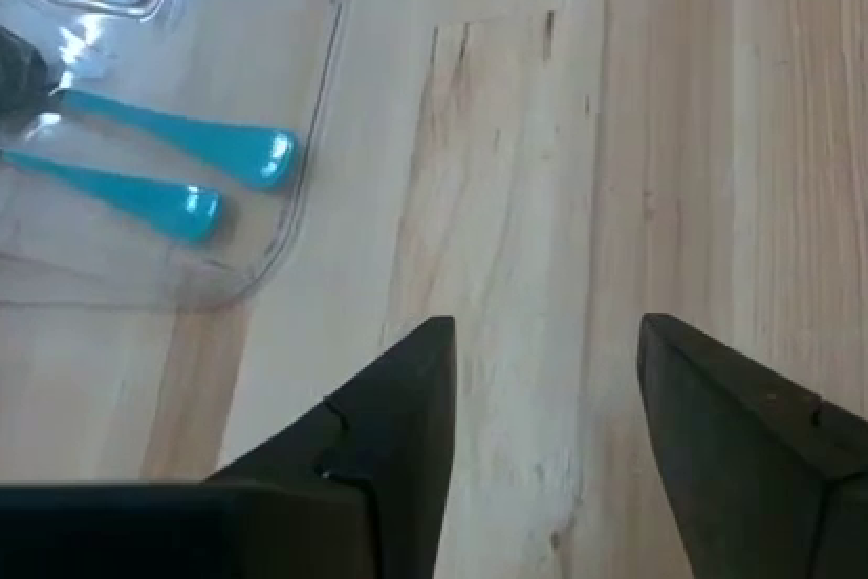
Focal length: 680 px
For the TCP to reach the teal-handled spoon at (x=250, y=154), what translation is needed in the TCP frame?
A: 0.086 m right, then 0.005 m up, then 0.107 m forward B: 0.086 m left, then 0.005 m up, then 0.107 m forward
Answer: B: 0.086 m left, then 0.005 m up, then 0.107 m forward
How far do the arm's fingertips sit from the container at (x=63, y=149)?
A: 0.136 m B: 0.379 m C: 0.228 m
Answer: C: 0.228 m
